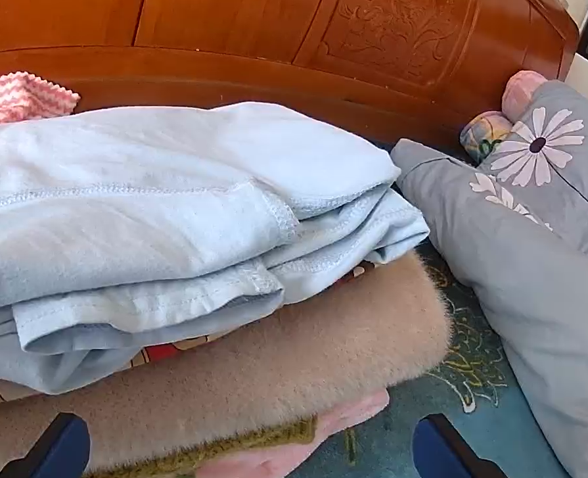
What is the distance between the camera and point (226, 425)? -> 142 mm
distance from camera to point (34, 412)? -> 106 mm
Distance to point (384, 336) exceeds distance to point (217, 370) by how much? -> 45 mm
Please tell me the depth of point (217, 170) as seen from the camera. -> 176 mm
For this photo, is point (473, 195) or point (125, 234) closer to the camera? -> point (125, 234)
